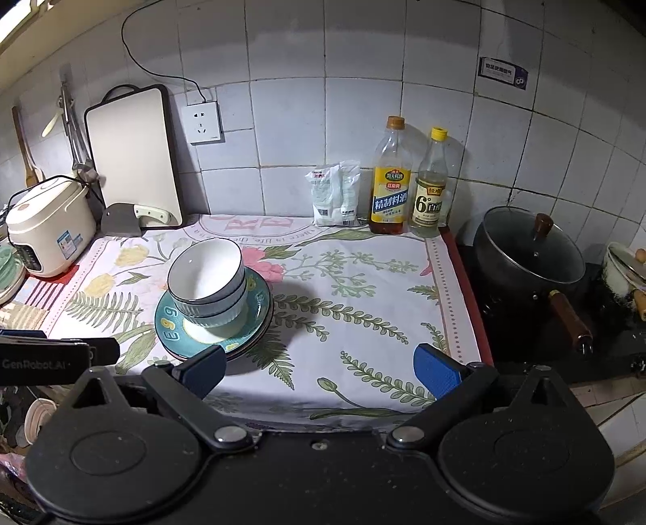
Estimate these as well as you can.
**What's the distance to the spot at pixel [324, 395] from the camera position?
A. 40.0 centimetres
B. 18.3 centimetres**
A

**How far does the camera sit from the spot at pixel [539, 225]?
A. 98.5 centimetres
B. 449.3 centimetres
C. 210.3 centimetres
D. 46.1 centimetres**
D

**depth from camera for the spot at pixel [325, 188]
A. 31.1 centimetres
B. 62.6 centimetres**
B

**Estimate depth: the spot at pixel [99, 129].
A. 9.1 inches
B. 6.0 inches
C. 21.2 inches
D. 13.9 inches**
C

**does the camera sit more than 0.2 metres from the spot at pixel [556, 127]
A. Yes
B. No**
A

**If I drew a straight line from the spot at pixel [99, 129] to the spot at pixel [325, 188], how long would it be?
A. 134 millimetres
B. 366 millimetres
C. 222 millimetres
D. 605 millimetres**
D

